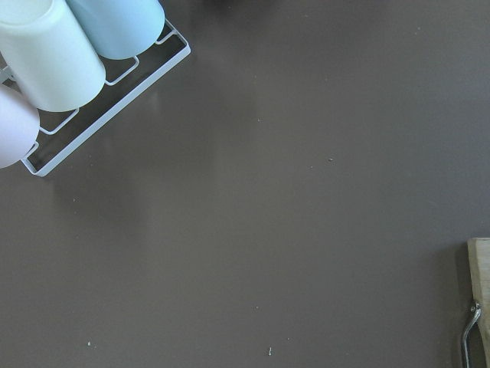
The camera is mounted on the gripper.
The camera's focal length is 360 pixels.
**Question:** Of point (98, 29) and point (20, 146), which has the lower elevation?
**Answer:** Point (20, 146).

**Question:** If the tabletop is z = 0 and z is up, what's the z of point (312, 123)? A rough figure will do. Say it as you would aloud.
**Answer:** Zero inches.

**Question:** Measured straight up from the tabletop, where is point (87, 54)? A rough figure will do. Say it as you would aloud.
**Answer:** Five inches.

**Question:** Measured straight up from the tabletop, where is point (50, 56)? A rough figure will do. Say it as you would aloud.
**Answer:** Six inches.

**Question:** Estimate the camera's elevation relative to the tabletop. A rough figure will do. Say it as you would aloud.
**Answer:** Fifteen inches.

